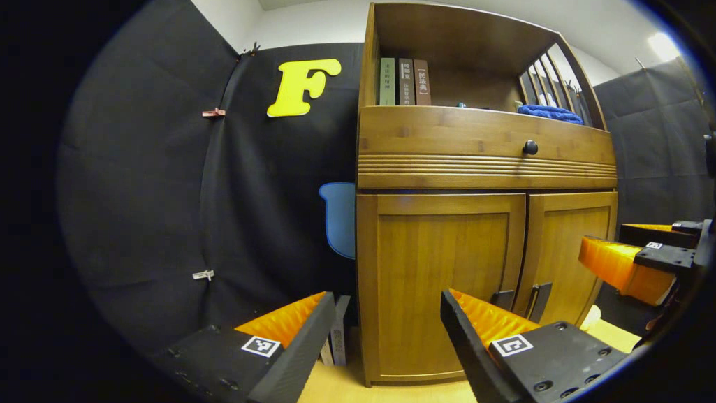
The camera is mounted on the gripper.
distance camera the spot at pixel (543, 122)
Give it in millimeters. Say it as you would aloud. two hundred eighty millimetres
Between the spot at pixel (553, 313) and the spot at pixel (525, 51), which is further from where the shot was taken? the spot at pixel (525, 51)
I want to know how far the spot at pixel (259, 299) is from the camera. Give it in millimeters. Say it as you would aloud. eight hundred twenty-five millimetres
The spot at pixel (473, 187) and the spot at pixel (296, 34): which one is nearer to the camera? the spot at pixel (473, 187)
Compute the depth of the spot at pixel (410, 167) in camera coordinates. Give it in millimeters. Say it as you would aloud. three hundred twenty-six millimetres
